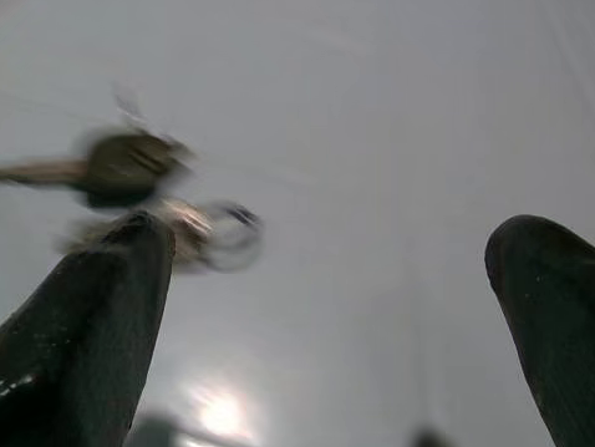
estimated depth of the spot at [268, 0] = 30cm
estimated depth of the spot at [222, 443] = 15cm
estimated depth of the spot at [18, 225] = 18cm
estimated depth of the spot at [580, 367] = 7cm
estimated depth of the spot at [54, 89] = 23cm
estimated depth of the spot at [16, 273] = 17cm
